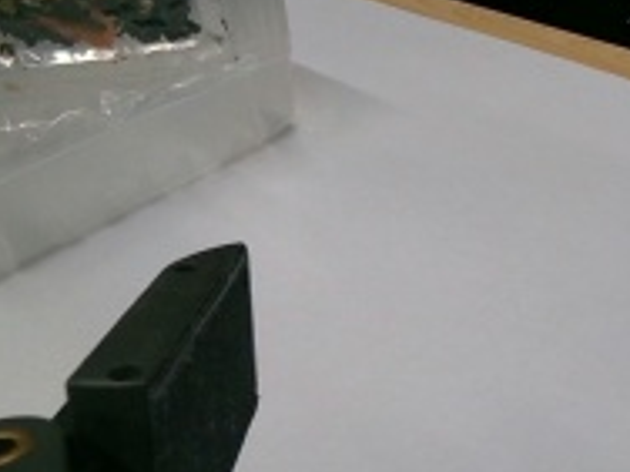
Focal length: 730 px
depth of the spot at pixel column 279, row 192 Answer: approximately 39.8 cm
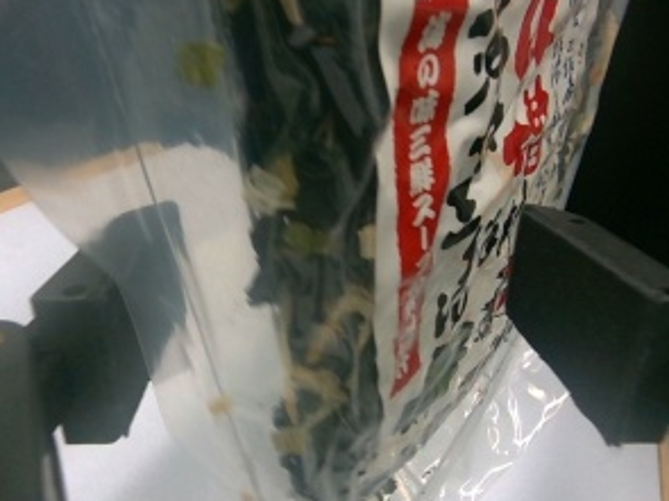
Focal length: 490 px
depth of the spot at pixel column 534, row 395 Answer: approximately 30.5 cm
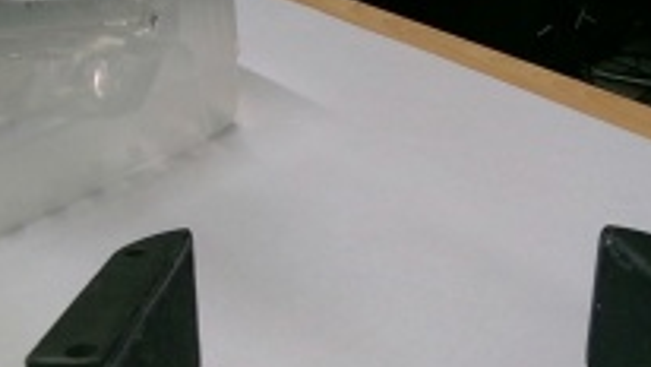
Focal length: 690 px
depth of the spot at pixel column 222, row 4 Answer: approximately 43.4 cm
